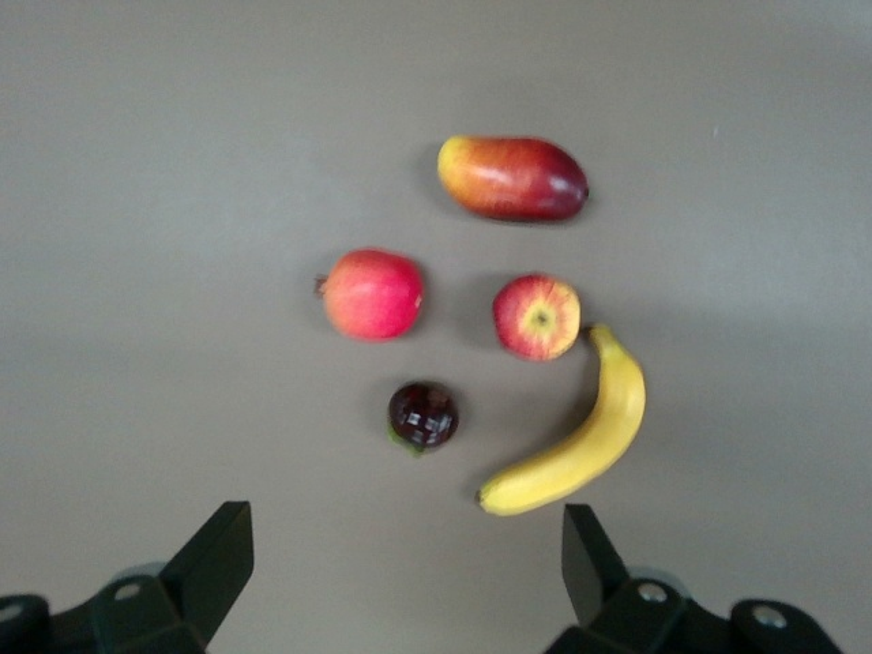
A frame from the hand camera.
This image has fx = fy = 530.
Q: When shrinking the frame from the left edge only, which survives the crop longest, the banana or the small dark fruit near (423, 409)?
A. the banana
B. the small dark fruit
A: A
Q: When the gripper slides sideways to push the apple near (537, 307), which side of the gripper leads, right or left, from the camera's view?
A. right
B. left
A: A
Q: If the banana were moved halfway toward the small dark fruit near (423, 409), would it then be left of the small dark fruit near (423, 409) in the camera's view?
A. yes
B. no
A: B
Q: Scanning the camera image from right to left, does the apple show up later than the gripper?
A. yes
B. no
A: B
